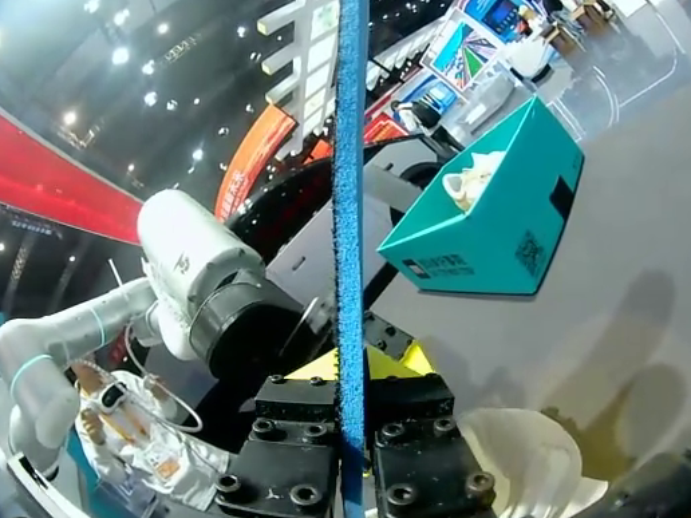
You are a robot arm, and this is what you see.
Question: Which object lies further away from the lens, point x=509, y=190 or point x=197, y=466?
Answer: Point x=197, y=466

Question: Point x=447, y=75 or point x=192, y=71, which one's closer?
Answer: Point x=192, y=71

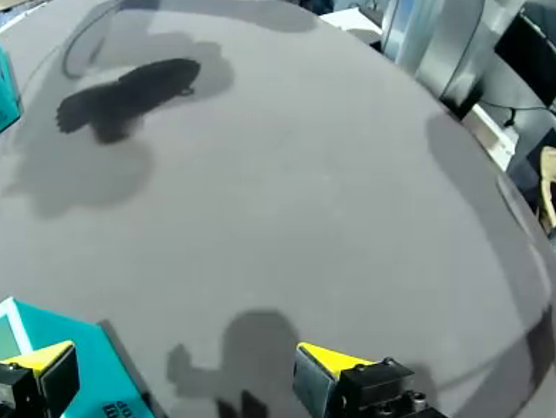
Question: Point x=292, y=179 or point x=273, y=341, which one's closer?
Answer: Point x=273, y=341

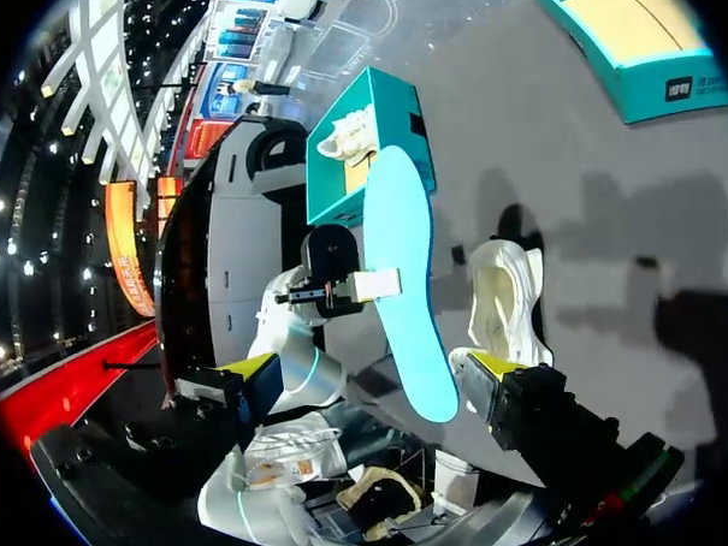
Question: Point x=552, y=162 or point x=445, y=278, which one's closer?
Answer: Point x=552, y=162

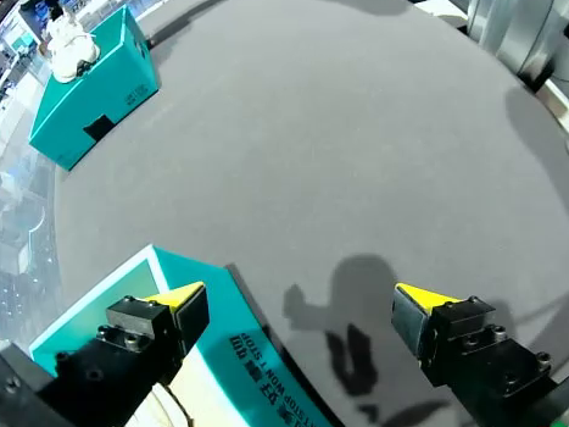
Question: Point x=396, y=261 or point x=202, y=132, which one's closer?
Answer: Point x=396, y=261

